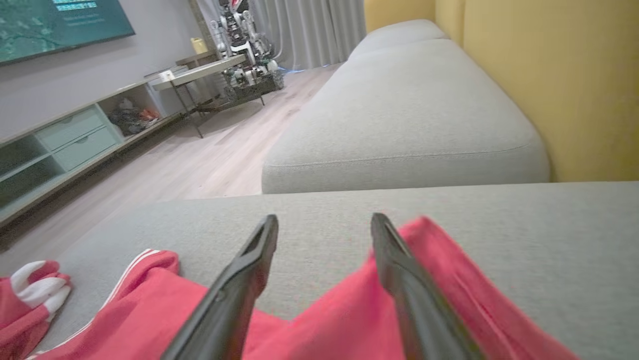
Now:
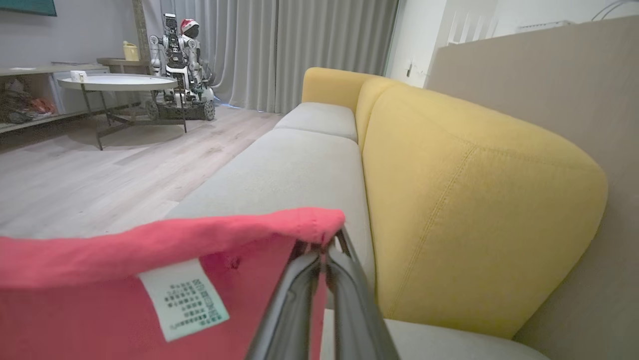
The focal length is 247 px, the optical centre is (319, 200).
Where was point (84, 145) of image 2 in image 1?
[188, 138]
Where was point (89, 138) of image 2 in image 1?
[190, 131]
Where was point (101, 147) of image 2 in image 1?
[201, 135]
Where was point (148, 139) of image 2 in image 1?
[234, 119]
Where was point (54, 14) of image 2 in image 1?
[133, 32]
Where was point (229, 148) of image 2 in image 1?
[306, 105]
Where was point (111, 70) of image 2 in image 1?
[189, 67]
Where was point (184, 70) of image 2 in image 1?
[247, 45]
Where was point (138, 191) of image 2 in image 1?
[240, 160]
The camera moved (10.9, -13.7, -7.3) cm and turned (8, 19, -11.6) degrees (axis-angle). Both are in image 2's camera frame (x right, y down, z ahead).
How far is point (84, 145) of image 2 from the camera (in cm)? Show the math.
Same point in image 1: (188, 138)
Lens distortion: too large to triangulate
Estimated depth ≈ 178.5 cm
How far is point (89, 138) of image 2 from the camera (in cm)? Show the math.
Same point in image 1: (190, 131)
Lens distortion: too large to triangulate
Estimated depth ≈ 191.9 cm
